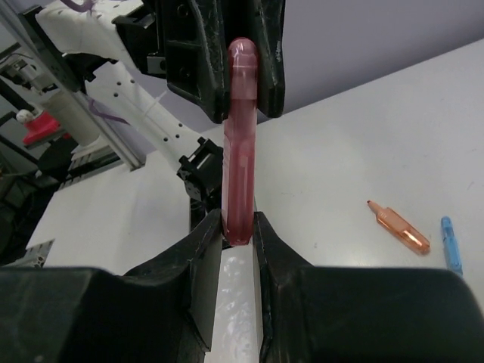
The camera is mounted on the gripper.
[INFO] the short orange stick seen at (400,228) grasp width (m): 0.028
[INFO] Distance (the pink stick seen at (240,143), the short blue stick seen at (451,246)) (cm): 37.8
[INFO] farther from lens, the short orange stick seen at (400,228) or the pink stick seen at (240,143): short orange stick
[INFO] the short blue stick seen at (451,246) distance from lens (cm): 37.4
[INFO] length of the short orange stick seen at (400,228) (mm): 115
